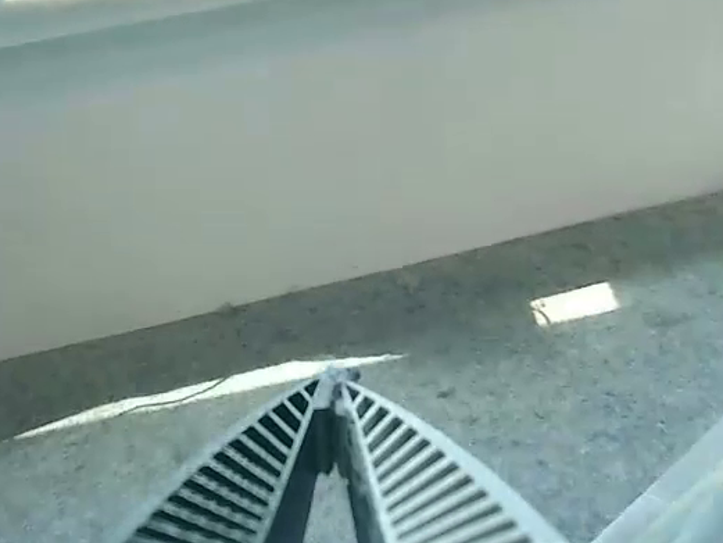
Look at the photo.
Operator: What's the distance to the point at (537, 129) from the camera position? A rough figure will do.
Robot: Approximately 53 cm.
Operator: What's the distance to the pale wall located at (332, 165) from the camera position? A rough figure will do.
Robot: Approximately 51 cm.
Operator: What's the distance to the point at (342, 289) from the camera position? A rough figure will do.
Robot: Approximately 55 cm.
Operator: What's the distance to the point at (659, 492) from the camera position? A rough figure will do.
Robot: Approximately 32 cm.
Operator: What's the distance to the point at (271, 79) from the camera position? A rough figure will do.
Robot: Approximately 47 cm.
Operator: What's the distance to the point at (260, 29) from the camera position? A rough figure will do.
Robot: Approximately 45 cm.
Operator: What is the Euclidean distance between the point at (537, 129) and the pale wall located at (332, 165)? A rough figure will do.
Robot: Somewhere around 18 cm.
